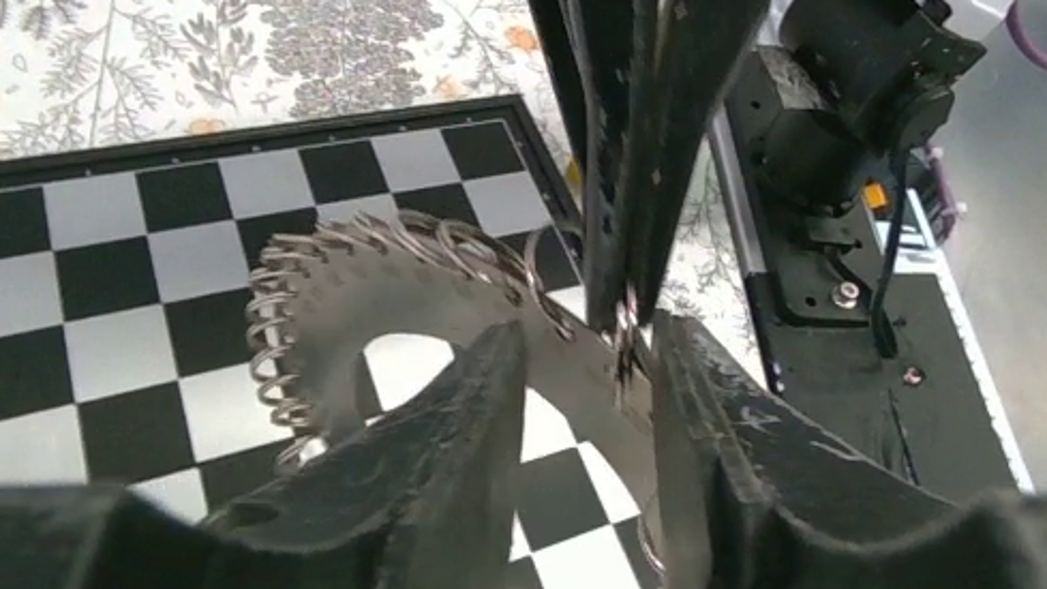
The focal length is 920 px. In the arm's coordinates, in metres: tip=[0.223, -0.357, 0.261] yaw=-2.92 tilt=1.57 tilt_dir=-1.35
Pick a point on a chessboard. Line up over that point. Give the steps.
Chessboard: at (18, 350)
Spot straight below the gripper: (563, 388)
Gap right in the picture ~ -0.171 m
Gap up in the picture ~ 0.101 m
Picture right, in the arm's axes = (cos(yaw), sin(yaw)) = (cos(-2.92), sin(-2.92)) = (-0.976, -0.220)
Picture up, in the arm's axes = (-sin(yaw), cos(yaw)) = (0.220, -0.976)
Move = gap right * picture right + gap up * picture up = -0.171 * (-0.976, -0.220) + 0.101 * (0.220, -0.976) = (0.189, -0.061) m
Target = tip + move = (0.223, -0.357) + (0.189, -0.061) = (0.412, -0.418) m
Length of the move = sqrt(0.189**2 + (-0.061)**2) = 0.199 m
Lined up before the move (within 0.02 m)? 0.199 >= 0.02, so no
